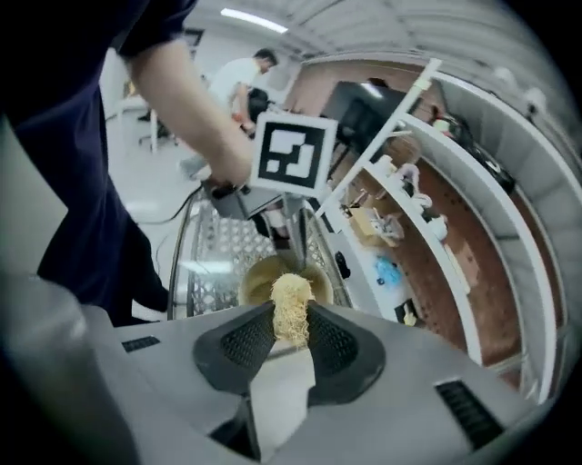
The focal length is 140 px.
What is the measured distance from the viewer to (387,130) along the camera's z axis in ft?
2.130

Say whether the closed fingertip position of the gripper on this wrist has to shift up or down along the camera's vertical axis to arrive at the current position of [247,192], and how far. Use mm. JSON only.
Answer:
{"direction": "up", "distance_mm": 90}

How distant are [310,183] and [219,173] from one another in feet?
0.361

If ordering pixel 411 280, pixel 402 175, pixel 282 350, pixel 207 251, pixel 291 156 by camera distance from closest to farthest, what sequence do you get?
1. pixel 291 156
2. pixel 282 350
3. pixel 207 251
4. pixel 402 175
5. pixel 411 280

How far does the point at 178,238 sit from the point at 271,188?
1.269 ft

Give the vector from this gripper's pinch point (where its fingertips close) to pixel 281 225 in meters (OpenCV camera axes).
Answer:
(-0.005, -0.058, 0.043)

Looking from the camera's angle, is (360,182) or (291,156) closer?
(291,156)

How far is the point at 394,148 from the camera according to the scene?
1086 mm

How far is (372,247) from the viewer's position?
916 millimetres

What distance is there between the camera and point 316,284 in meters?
0.189

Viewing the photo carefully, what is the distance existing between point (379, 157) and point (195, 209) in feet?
3.758

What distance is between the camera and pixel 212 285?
332 millimetres

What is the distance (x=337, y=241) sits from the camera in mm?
1470

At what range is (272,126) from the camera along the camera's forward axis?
9.5cm

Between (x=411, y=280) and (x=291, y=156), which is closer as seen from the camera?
(x=291, y=156)

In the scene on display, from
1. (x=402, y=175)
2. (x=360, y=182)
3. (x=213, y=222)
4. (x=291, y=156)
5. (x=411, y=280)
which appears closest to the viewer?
(x=291, y=156)

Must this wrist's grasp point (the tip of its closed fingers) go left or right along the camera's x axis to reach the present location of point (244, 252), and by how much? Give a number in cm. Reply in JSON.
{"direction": "left", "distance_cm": 15.5}

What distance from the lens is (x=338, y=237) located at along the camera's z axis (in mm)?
1540

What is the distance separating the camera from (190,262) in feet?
1.084

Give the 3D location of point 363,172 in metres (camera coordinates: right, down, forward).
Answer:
(0.812, -0.671, 1.416)

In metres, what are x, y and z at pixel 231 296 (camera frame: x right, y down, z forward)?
(-0.170, 0.185, 0.342)

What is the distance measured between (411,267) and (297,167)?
143.2 cm

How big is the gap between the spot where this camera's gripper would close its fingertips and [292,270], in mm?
82

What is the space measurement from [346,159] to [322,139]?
5.884ft

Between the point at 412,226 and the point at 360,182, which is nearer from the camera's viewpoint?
the point at 412,226

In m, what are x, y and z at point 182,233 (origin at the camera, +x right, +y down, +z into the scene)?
(-0.334, 0.011, 0.350)

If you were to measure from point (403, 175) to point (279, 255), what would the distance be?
102.8 centimetres
